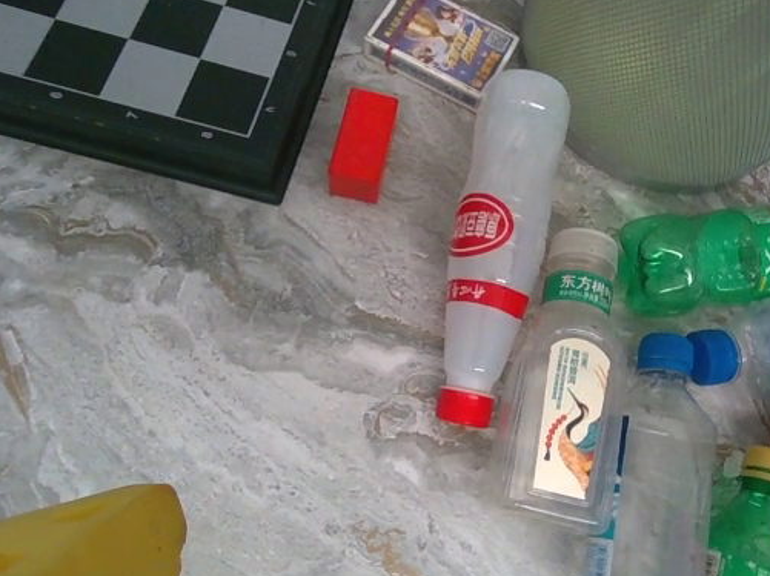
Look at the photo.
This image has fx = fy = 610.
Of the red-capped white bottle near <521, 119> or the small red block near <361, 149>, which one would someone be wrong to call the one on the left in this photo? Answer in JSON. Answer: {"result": "the red-capped white bottle"}
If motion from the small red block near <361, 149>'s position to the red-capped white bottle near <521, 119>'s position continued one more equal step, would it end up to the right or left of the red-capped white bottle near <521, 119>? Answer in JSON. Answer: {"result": "right"}
